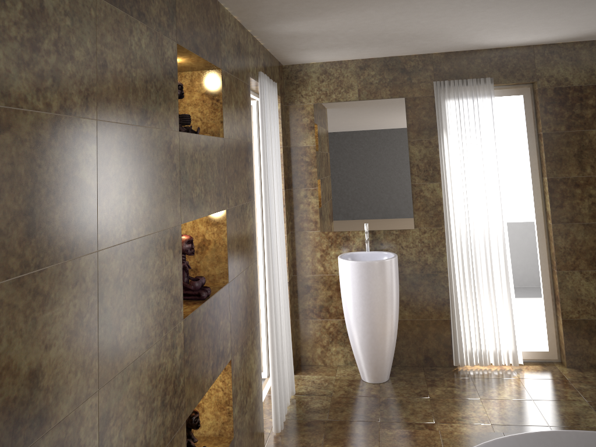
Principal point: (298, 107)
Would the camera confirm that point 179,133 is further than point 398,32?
No

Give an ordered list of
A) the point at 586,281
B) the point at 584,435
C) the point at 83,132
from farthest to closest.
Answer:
the point at 586,281
the point at 584,435
the point at 83,132

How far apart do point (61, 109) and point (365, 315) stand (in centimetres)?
304

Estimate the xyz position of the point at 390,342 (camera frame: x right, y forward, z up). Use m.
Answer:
(0.68, 3.69, -1.72)

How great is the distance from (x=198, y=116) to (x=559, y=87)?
2.97 metres

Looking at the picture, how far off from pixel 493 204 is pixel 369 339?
4.63ft

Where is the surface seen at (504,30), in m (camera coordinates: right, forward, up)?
(1.46, 3.56, 0.55)

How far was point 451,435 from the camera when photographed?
2.75 meters

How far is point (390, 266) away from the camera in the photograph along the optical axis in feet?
12.2

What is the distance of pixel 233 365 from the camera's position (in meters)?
2.46

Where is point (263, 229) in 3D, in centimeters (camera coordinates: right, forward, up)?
(-27, 404, -97)

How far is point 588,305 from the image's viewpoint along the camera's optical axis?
151 inches

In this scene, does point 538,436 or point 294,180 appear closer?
point 538,436

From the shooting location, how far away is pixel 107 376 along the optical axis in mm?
1373

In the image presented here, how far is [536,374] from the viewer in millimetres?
3723

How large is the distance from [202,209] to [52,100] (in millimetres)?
1081

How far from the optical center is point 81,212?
1301 millimetres

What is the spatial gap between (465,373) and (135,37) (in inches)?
141

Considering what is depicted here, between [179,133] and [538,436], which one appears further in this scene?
[538,436]

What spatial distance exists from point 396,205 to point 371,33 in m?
1.50

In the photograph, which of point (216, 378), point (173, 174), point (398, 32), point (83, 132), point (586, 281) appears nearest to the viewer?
point (83, 132)

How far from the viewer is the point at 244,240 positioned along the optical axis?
2.80 metres

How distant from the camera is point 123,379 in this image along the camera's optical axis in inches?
57.0
